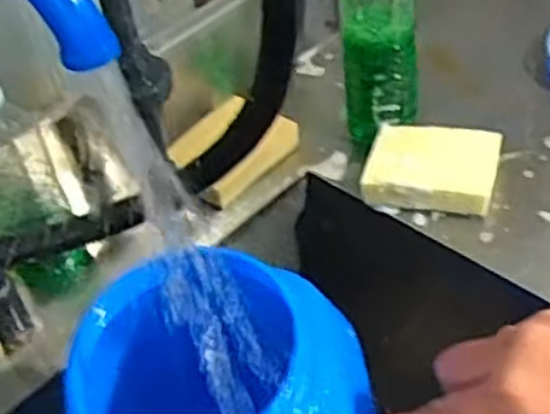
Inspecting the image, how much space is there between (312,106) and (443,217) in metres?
0.188

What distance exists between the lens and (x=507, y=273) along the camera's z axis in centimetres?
61.3

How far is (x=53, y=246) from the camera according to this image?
0.663 metres

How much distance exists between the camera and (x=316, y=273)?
0.923 meters

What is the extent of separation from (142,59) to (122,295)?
21.3 cm

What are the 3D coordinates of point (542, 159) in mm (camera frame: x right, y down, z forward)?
(222, -39, 688)

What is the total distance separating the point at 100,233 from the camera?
26.45 inches

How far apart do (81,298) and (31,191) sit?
9.3 centimetres

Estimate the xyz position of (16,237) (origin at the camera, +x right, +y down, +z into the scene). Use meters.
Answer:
(-0.195, 0.022, 0.650)

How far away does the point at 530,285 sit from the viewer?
0.606 metres

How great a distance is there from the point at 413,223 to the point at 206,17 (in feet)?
0.830

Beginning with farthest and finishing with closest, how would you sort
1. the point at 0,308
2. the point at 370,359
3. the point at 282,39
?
the point at 370,359, the point at 0,308, the point at 282,39

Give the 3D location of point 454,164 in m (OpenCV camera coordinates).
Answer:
(0.142, -0.033, 0.658)

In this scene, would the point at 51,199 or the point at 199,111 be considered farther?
the point at 199,111

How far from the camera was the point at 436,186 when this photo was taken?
645mm

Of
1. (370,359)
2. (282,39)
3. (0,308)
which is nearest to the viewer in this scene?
(282,39)

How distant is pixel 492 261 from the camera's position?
2.037ft

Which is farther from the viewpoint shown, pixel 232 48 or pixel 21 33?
pixel 232 48

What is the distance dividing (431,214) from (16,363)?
1.084 ft

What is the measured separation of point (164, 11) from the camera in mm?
861

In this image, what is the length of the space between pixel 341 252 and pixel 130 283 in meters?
0.494

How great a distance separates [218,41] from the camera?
2.462 feet

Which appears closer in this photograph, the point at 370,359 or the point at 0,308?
the point at 0,308
